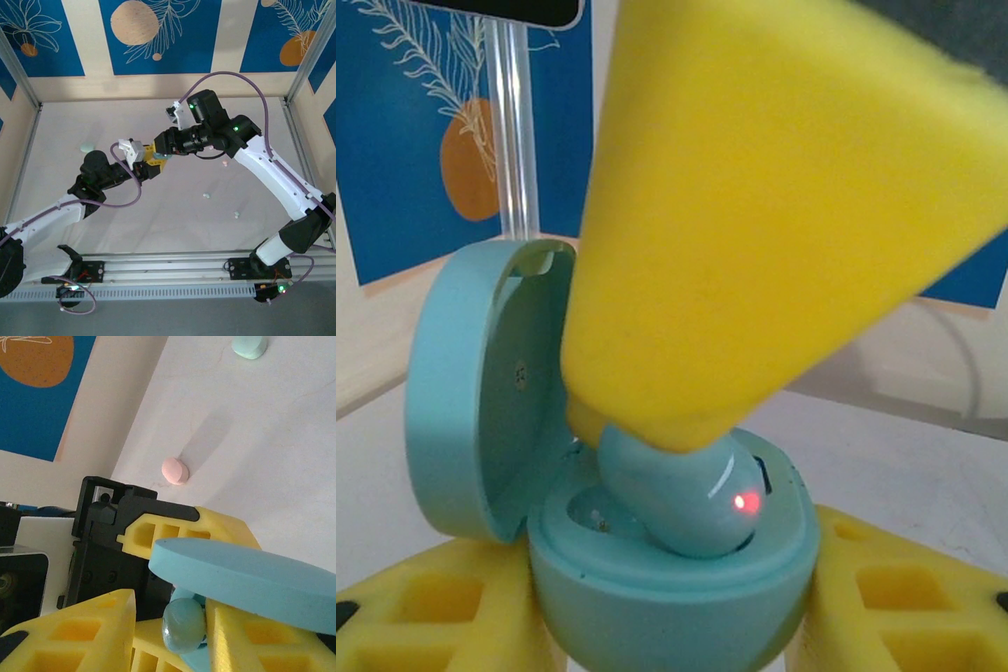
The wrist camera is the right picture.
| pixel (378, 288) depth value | 64 cm. |
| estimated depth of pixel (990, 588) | 7 cm. |
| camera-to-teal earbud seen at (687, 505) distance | 6 cm. |
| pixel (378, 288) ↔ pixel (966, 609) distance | 70 cm. |
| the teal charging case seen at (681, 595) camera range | 6 cm. |
